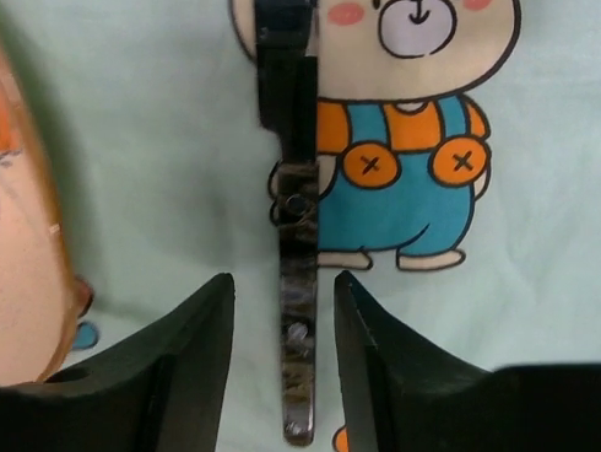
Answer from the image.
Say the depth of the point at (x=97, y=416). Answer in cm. 5.1 cm
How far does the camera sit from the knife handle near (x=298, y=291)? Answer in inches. 6.2 in
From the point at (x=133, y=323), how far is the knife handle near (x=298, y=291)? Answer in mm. 67 mm
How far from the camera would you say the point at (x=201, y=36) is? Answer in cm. 12.9 cm
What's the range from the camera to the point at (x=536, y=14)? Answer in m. 0.115 m
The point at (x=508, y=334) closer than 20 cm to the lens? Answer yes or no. Yes
